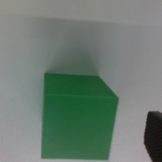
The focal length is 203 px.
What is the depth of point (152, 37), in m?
0.170
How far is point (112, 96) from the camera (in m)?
0.143
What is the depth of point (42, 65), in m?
0.172
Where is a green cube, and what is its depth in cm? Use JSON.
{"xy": [77, 116], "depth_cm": 13.9}
